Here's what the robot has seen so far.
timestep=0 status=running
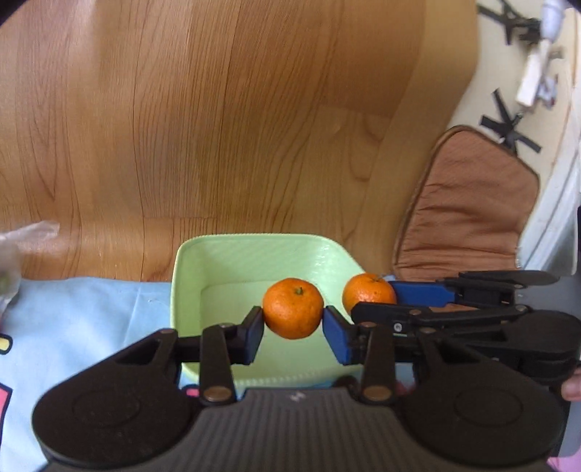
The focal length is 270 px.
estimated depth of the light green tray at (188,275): 22.9 cm.
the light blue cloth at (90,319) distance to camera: 18.6 cm.
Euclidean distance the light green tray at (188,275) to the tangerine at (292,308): 13.8 cm.
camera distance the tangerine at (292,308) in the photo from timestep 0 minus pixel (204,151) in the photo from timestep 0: -10.8 cm.
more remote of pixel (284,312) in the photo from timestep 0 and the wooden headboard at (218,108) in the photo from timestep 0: The wooden headboard at (218,108) in the photo from timestep 0.
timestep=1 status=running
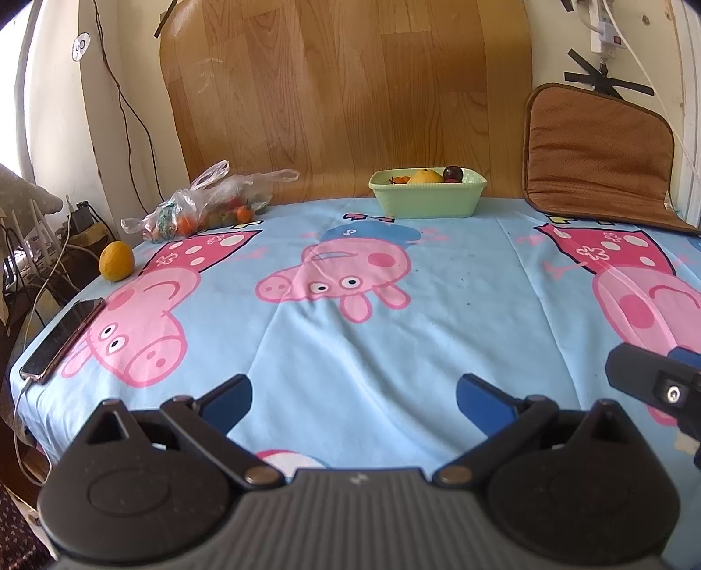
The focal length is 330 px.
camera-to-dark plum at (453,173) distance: 41.8 cm.
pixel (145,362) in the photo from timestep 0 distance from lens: 7.5 cm.
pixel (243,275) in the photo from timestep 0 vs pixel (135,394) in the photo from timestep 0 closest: Pixel (135,394) in the photo from timestep 0.
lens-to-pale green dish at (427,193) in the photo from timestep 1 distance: 41.0 cm.
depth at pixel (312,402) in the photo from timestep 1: 19.7 cm.
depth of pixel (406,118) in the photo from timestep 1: 50.8 cm.
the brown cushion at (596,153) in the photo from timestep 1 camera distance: 43.7 cm.
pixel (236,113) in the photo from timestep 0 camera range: 21.8 cm.
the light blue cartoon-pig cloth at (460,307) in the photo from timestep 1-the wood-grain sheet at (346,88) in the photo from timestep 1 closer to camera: The light blue cartoon-pig cloth.
